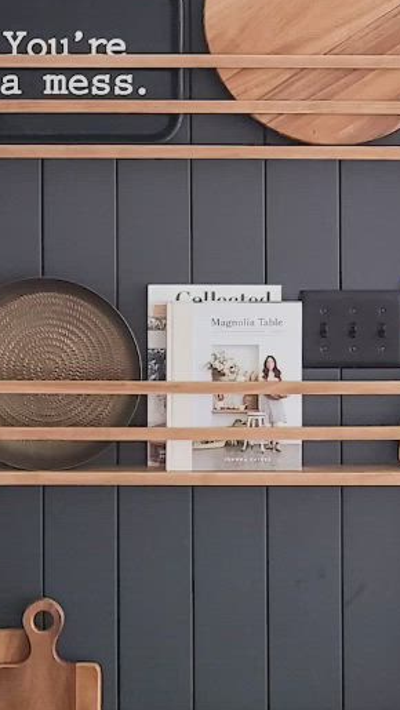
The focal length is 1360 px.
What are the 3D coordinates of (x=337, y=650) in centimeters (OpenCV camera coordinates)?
(22, 46, 220)

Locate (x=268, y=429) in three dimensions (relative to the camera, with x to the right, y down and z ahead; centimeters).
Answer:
(10, 11, 210)

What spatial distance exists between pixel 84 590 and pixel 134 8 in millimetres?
919

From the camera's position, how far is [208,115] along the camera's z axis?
2124mm

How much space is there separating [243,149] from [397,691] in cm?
89

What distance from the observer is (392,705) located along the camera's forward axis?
2216 mm

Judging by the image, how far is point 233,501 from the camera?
2175 mm

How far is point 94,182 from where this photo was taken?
2.12 metres

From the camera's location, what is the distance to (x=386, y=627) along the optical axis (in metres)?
2.20

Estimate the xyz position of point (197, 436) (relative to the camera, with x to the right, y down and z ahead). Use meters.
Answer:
(0.00, 0.12, 2.09)

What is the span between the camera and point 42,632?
85.3 inches

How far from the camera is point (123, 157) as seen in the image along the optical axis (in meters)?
2.10

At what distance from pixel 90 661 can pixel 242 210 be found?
0.75 meters

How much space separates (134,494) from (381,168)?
2.11 feet

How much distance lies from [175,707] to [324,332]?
0.64 metres

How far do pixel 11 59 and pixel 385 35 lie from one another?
1.89ft

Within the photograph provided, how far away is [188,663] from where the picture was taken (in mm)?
2202

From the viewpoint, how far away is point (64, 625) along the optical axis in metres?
2.19
